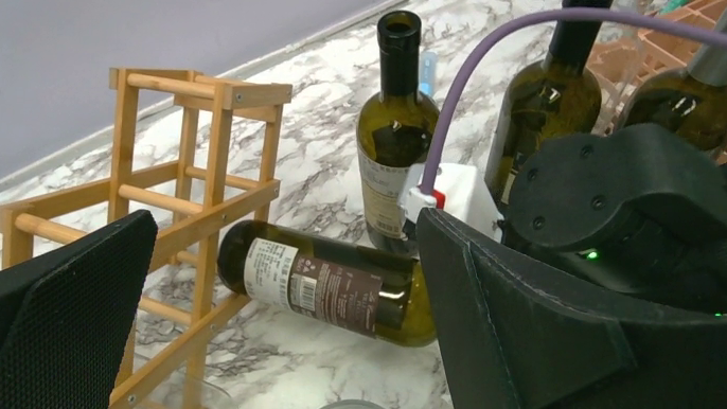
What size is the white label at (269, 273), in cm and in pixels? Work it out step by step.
Real size ≈ 5.4 cm
Endpoints: (266, 302), (273, 242)
Apparent size = √((273 − 266)² + (302 − 242)²) = 60 px
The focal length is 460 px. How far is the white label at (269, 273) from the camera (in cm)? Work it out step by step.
Depth = focal length × real size / apparent size = 460 × 5.4 / 60 = 41.4 cm
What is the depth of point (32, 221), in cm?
33.2
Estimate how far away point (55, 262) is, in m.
0.096
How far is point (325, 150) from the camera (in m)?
0.624
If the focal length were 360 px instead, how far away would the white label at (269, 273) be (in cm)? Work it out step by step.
Depth = focal length × real size / apparent size = 360 × 5.4 / 60 = 32.4 cm
